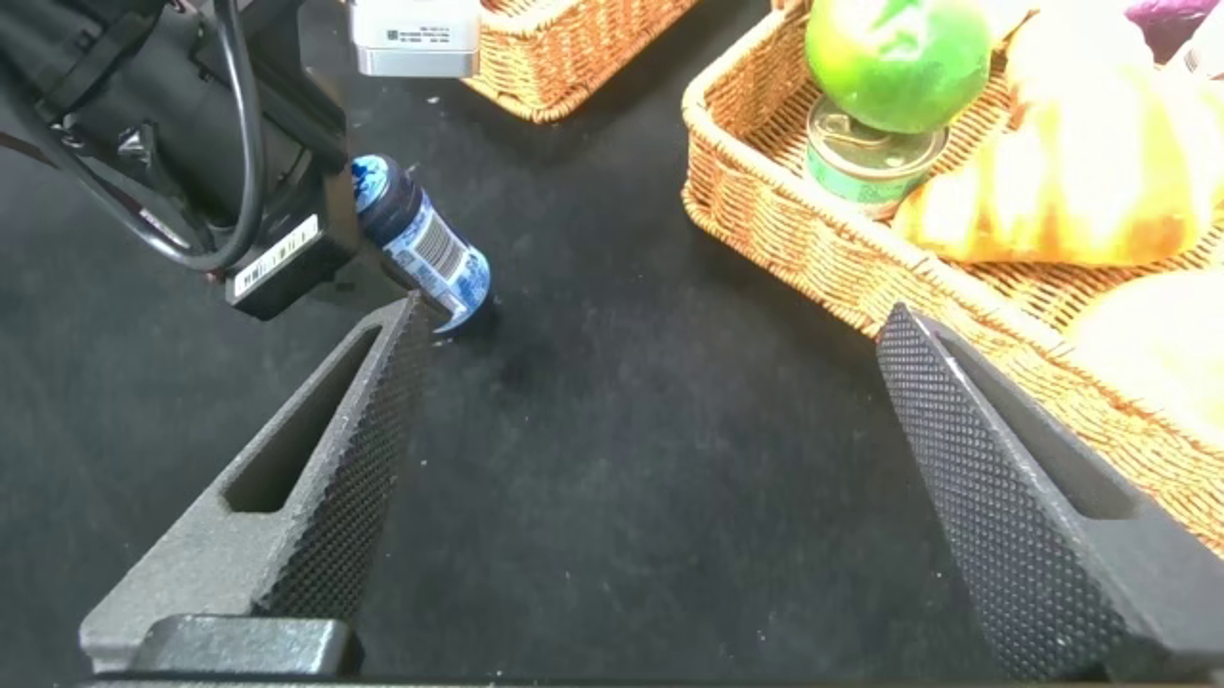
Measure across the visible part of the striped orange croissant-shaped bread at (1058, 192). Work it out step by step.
True size ≈ 6.8 cm
Edges: (1058, 98), (1058, 260)
Size in the image = 260 - 98 = 162 px
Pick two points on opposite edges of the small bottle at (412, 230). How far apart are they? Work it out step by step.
True size ≈ 8.4 cm
Edges: (359, 159), (475, 314)
Size in the image = √((475 - 359)² + (314 - 159)²) = 194 px
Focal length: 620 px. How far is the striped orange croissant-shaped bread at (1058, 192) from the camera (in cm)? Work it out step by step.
Depth = focal length × true size / size in the image = 620 × 6.8 / 162 = 26.0 cm
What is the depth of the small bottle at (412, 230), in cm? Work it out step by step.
Depth = focal length × true size / size in the image = 620 × 8.4 / 194 = 26.8 cm
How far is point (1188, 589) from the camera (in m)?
0.07
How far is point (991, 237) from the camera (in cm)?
27.1
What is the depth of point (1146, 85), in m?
0.24
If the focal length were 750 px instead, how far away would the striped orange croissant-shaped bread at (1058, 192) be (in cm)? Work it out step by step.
Depth = focal length × true size / size in the image = 750 × 6.8 / 162 = 31.5 cm
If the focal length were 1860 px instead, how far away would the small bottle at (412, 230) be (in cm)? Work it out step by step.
Depth = focal length × true size / size in the image = 1860 × 8.4 / 194 = 80.5 cm
